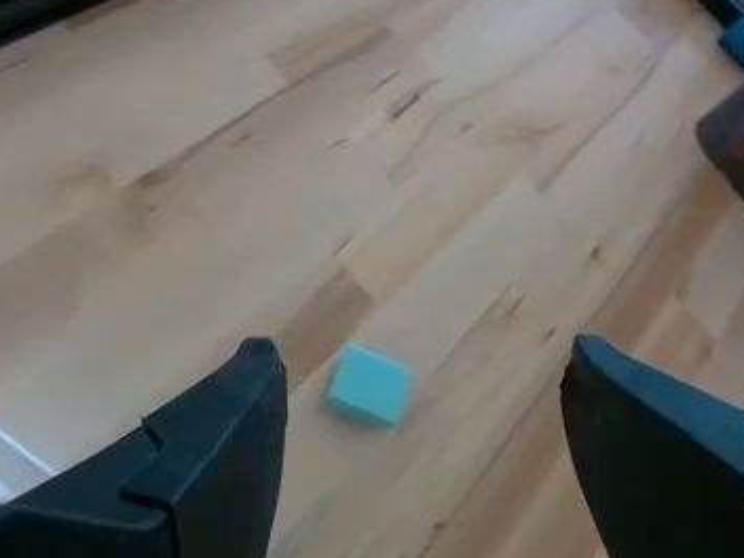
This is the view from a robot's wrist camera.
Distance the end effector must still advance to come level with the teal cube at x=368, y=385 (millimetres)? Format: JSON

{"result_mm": 195}

